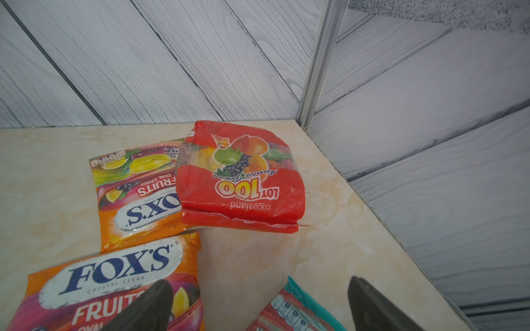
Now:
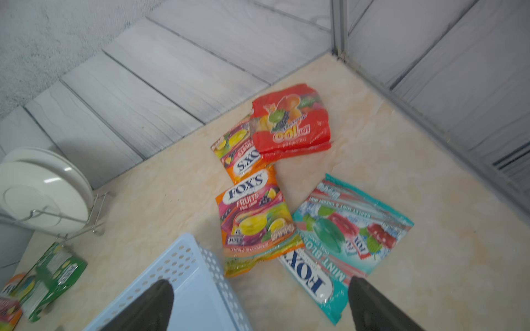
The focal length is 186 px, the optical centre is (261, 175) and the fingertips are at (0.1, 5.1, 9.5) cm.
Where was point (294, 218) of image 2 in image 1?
out of view
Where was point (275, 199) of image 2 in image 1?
[184, 319]
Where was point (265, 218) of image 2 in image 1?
out of view
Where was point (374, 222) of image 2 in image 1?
out of view
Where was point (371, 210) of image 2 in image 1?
out of view
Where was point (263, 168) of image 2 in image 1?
[178, 234]
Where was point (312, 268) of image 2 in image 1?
out of view
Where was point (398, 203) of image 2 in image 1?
out of view
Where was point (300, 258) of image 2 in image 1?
out of view
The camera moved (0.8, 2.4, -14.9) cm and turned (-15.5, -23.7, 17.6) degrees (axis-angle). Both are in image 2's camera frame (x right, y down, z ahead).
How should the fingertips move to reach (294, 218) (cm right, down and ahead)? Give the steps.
In image 1: out of view, so can't triangulate
Estimated depth ≈ 30.0 cm
Right of the camera ≈ 5.3 cm
Down from the camera ≈ 6.4 cm
From the fingertips = (right, down, depth) - fingertips = (5.3, 6.4, 30.0) - (0.1, 5.1, 9.5) = (5.2, 1.3, 20.5) cm
Between the fingers? no
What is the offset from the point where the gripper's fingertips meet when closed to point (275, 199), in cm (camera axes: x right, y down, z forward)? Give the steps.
In image 1: (184, 319)
Lens distortion: small
With the camera's turn undone = (184, 319) rotated by (15.5, 23.7, -17.6) degrees = (300, 251)
Disparity in y = 251 - 199 = 52 px
Pixels from centre = 251 - 175 = 76 px
Depth = (focal length × move down - pixels from centre × move ahead) / disparity = (186 × 2.4 - 76 × (-14.9)) / 52 = (446.4 - (-1132.4)) / 52 = 1578.8 / 52 = 30.4 cm
Right of the camera ≈ 2.3 cm
Down from the camera ≈ 3.5 cm
From the fingertips = (right, down, depth) - fingertips = (2.3, 3.5, 30.4) - (0.1, 5.1, 9.5) = (2.2, -1.6, 20.9) cm
Between the fingers? no
